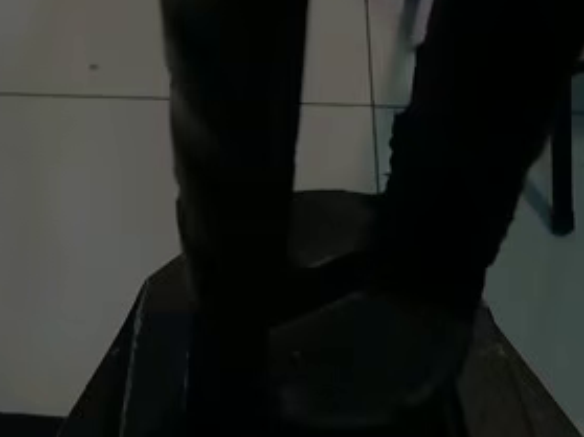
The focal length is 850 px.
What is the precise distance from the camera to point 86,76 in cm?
102.8

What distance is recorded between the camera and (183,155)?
66 millimetres

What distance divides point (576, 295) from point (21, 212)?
1.884 ft

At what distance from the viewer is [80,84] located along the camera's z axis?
3.340 feet

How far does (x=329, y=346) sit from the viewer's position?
73mm

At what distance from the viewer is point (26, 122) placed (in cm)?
98.0

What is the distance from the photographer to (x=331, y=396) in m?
0.071

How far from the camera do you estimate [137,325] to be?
0.080 meters

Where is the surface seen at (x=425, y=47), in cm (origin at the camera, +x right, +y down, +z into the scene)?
(1.1, -1.4, 7.0)

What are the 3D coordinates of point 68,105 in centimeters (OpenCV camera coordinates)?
(-27.0, -13.5, 99.9)

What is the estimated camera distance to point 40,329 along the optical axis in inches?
32.74

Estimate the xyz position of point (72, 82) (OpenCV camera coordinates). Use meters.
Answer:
(-0.271, -0.167, 1.020)

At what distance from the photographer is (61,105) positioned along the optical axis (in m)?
0.998

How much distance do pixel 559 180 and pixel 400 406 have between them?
849 millimetres

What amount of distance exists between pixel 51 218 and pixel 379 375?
2.863 feet
